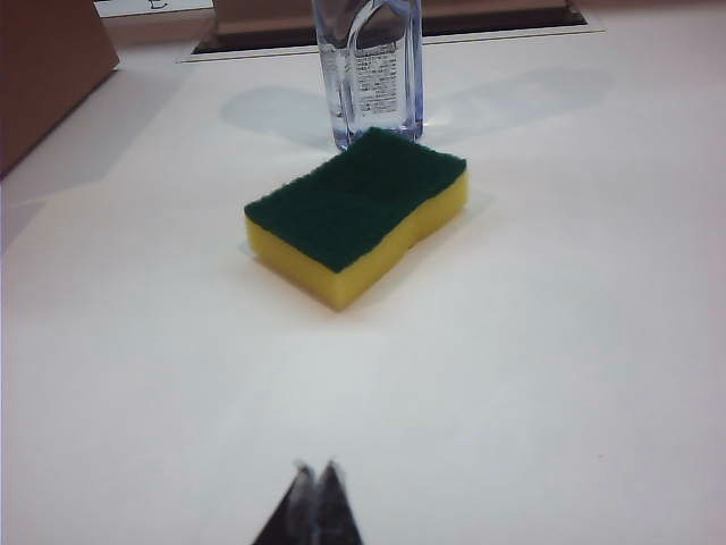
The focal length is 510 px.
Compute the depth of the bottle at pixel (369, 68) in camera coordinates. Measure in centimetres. 30.3
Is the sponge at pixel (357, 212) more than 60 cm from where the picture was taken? no
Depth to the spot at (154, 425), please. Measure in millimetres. 211
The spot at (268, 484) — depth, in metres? 0.188
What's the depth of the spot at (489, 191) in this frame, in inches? 11.9
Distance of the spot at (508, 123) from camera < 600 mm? yes
